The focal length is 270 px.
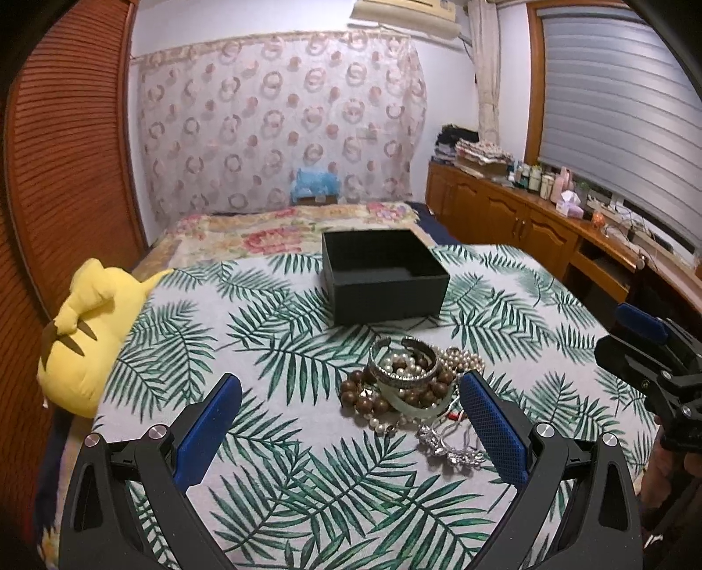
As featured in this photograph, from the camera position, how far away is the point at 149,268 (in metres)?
0.81

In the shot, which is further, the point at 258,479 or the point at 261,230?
the point at 261,230

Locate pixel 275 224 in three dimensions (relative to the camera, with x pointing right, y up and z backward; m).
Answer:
(-0.380, 0.373, -1.287)

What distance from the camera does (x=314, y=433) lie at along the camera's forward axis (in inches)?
7.67

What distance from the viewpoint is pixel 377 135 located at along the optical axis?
1855mm

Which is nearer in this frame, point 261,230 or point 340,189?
point 261,230

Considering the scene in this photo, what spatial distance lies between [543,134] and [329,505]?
2.23 m

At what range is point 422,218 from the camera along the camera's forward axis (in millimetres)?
1409

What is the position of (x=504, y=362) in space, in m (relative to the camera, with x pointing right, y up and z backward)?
(0.167, -0.070, -0.254)

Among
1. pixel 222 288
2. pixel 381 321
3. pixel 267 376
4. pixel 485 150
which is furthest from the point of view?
pixel 485 150

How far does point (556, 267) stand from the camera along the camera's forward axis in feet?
3.50

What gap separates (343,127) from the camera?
179.2 cm

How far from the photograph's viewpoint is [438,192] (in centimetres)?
204.0

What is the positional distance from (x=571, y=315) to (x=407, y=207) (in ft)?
4.24

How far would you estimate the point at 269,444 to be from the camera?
0.18m

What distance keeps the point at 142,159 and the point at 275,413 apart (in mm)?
2356

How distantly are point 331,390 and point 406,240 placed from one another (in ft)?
0.79
